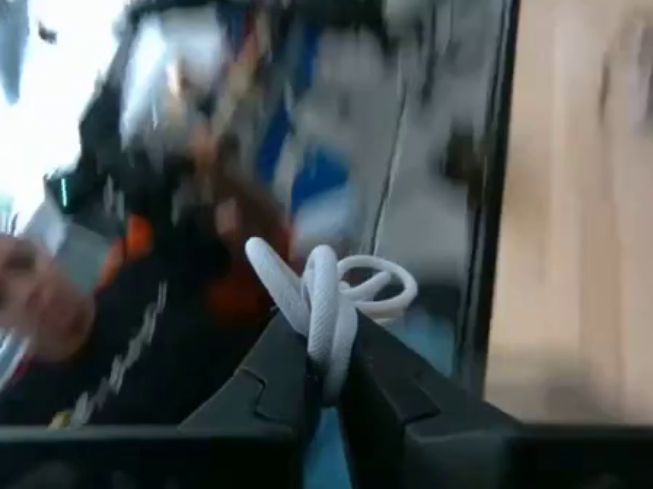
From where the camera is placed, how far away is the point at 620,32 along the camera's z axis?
1.353 feet

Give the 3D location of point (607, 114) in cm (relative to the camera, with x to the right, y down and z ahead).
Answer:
(20.8, -9.8, 36.8)

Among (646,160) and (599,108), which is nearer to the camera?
(646,160)

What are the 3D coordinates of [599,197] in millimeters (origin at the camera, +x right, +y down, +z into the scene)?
(179, -31, 325)

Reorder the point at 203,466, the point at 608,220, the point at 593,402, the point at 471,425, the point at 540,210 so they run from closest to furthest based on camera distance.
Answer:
the point at 203,466 → the point at 471,425 → the point at 593,402 → the point at 608,220 → the point at 540,210

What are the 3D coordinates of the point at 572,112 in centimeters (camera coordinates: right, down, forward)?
(20.3, -11.0, 40.7)

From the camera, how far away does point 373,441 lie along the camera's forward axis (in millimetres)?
74

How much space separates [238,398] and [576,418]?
248mm

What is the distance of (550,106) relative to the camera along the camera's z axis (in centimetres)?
44.2

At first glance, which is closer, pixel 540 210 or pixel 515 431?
pixel 515 431

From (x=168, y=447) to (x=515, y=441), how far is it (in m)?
0.03

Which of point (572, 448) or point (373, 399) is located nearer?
point (572, 448)

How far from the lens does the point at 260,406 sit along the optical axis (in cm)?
5.8

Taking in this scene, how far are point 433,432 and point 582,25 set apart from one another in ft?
1.75

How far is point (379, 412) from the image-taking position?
0.231ft

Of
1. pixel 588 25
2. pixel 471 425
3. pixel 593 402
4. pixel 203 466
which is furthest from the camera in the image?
pixel 588 25

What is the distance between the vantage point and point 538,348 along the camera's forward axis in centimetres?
29.6

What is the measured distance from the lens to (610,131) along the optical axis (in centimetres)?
35.4

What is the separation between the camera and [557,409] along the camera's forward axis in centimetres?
26.6

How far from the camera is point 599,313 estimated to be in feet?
0.90

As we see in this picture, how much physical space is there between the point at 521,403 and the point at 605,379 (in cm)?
5.2

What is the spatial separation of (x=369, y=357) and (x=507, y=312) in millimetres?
285

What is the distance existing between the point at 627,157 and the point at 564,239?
6.5cm
